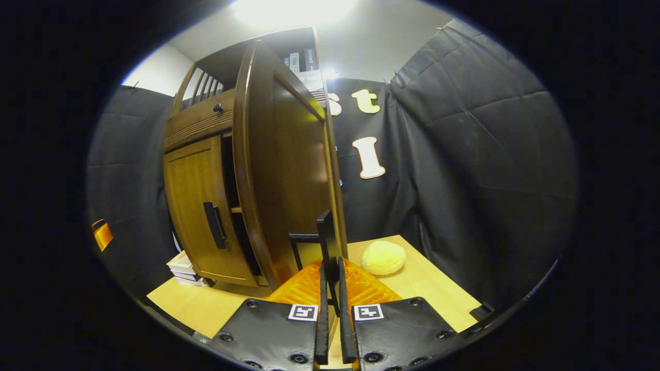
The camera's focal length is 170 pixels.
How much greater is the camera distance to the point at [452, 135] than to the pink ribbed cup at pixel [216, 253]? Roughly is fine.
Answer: no pink ribbed cup visible
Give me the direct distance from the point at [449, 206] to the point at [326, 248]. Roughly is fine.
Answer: 90 cm
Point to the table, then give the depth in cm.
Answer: [428, 288], 39 cm
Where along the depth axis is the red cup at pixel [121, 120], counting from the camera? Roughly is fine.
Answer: not in this picture
